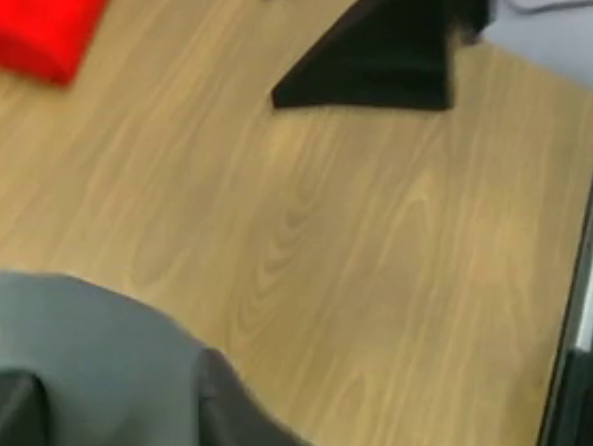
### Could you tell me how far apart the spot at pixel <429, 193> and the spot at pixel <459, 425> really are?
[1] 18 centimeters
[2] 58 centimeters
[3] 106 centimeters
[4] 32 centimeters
1

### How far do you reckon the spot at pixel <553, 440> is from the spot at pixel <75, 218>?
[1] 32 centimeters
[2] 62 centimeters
1

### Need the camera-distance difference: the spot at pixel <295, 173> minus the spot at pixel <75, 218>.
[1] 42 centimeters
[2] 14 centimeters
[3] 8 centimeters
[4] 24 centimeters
3

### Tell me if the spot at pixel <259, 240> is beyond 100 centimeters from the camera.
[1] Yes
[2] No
2

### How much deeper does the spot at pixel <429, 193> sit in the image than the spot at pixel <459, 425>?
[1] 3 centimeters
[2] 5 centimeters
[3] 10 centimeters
3

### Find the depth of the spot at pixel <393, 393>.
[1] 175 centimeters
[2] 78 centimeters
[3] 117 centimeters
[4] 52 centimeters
4

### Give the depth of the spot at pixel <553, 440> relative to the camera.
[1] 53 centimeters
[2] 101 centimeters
1

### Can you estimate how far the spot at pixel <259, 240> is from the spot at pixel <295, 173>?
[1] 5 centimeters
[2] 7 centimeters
2

